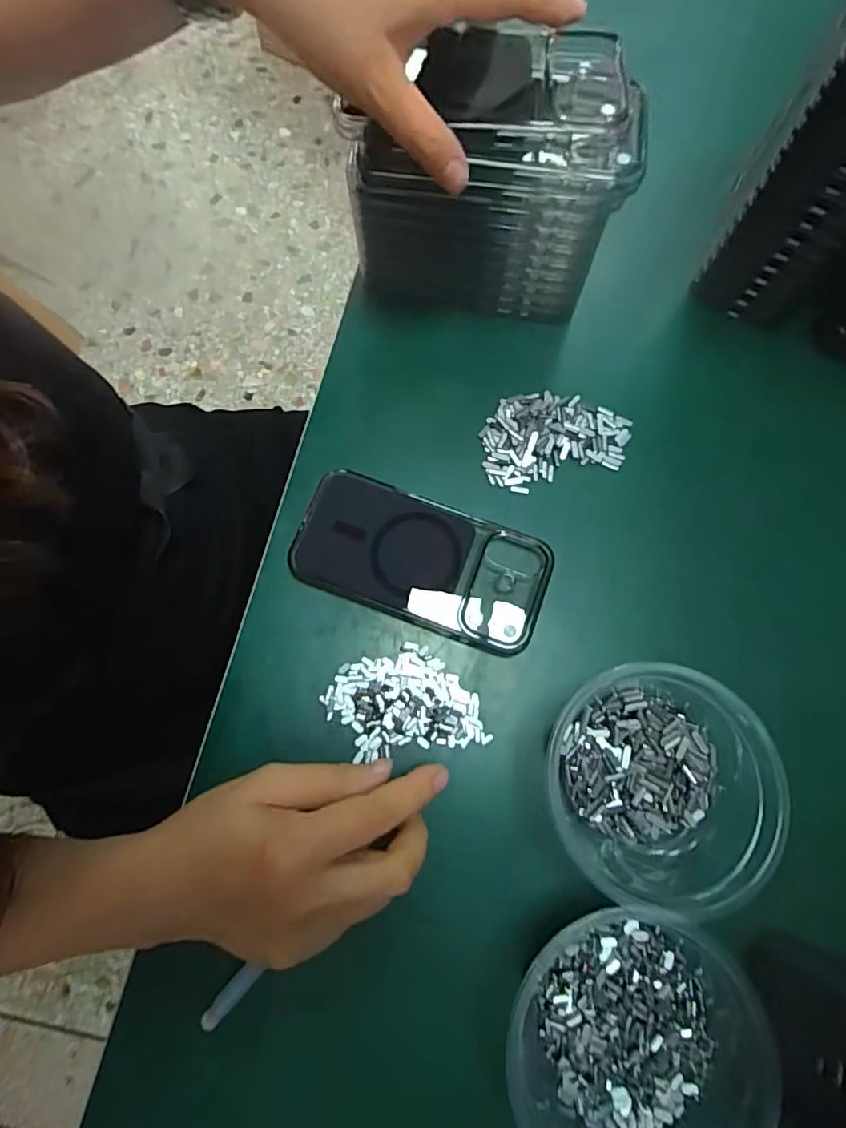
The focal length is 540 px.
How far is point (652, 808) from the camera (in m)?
0.25
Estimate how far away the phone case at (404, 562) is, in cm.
32.8
